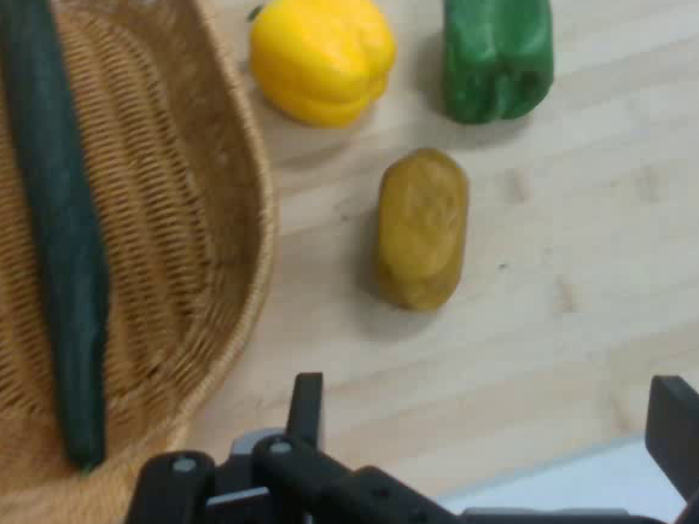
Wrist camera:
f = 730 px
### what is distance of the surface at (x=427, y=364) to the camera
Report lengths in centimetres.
40.3 centimetres

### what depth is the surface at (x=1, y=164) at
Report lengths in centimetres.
45.1 centimetres

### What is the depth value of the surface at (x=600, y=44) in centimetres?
45.2 centimetres

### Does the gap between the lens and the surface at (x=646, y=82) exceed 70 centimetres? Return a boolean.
false

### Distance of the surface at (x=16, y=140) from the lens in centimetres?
42.0 centimetres

